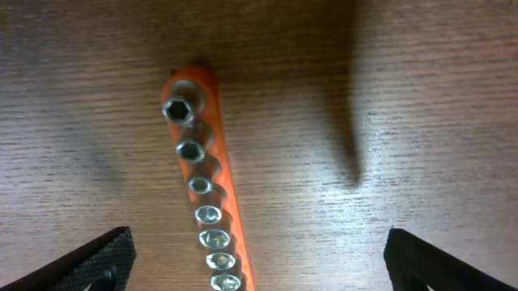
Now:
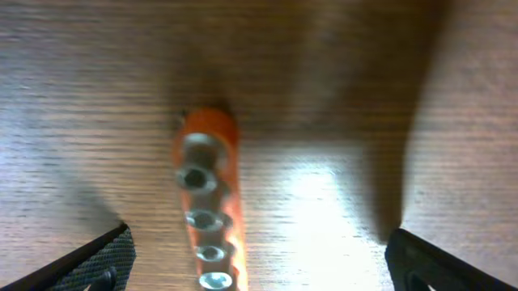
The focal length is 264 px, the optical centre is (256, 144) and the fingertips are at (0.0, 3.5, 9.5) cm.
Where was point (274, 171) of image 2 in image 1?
[253, 120]
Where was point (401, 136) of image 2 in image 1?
[344, 80]
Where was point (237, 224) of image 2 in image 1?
[225, 169]
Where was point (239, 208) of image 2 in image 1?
[225, 154]
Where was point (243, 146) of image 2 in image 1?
[223, 98]
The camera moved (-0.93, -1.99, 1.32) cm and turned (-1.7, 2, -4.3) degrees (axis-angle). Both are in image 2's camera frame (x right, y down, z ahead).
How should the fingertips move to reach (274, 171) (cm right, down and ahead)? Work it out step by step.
In image 1: (253, 120)
Lens distortion: small
Without the rotation = (253, 120) rotated by (1.7, -2, 4.3) degrees = (246, 112)
Shift in y = 112 - 171 = -59 px
Pixels from centre = 112 - 144 = -32 px
Depth = (focal length * move down - pixels from centre * move ahead) / shift = (264 * (-1.99) - (-32) * 1.32) / (-59) = (-525.36 - (-42.24)) / (-59) = -483.12 / (-59) = 8.2 cm
Right of the camera = (x - centre x) * depth / focal length = (274 - 256) * 8.2 / 264 = 0.6 cm
Down from the camera = (y - centre y) * depth / focal length = (171 - 144) * 8.2 / 264 = 0.8 cm
From the fingertips = (right, down, depth) - fingertips = (0.6, 0.8, 8.2) - (0.0, 3.5, 9.5) = (0.6, -2.7, -1.3) cm
Would the fingertips close on that exact spot? no
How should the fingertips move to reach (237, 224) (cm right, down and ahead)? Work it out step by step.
In image 1: (225, 169)
Lens distortion: small
Without the rotation = (225, 169) rotated by (1.7, -2, 4.3) degrees = (214, 158)
Shift in y = 158 - 224 = -66 px
Pixels from centre = 158 - 144 = 14 px
Depth = (focal length * move down - pixels from centre * move ahead) / shift = (264 * (-1.99) - 14 * 1.32) / (-66) = (-525.36 - 18.48) / (-66) = -543.84 / (-66) = 8.2 cm
Right of the camera = (x - centre x) * depth / focal length = (237 - 256) * 8.2 / 264 = -0.6 cm
Down from the camera = (y - centre y) * depth / focal length = (224 - 144) * 8.2 / 264 = 2.5 cm
From the fingertips = (right, down, depth) - fingertips = (-0.6, 2.5, 8.2) - (0.0, 3.5, 9.5) = (-0.6, -1.0, -1.3) cm
Would the fingertips close on that exact spot? maybe
